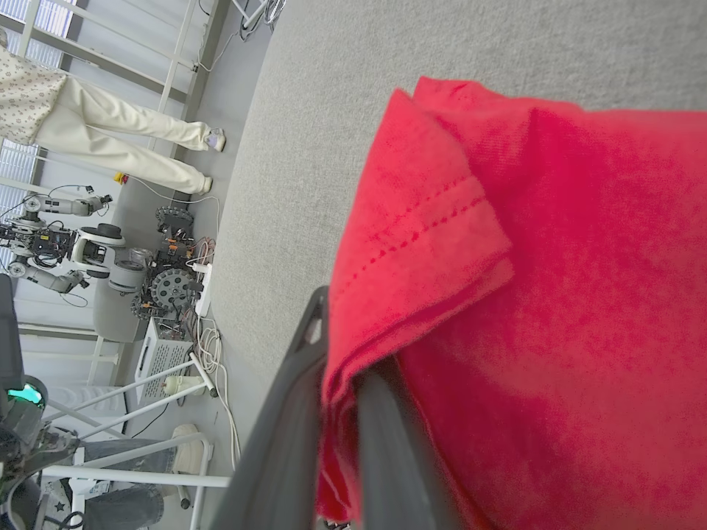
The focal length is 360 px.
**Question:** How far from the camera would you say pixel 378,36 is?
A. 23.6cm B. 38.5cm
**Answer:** A.

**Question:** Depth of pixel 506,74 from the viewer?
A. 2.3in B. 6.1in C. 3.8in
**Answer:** B.

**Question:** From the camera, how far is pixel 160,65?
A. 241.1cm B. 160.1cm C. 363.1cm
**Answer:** A.

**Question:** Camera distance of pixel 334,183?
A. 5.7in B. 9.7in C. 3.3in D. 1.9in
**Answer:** B.

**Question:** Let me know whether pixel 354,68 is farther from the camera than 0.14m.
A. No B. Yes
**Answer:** B.

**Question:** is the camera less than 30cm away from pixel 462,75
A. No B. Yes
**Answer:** B.

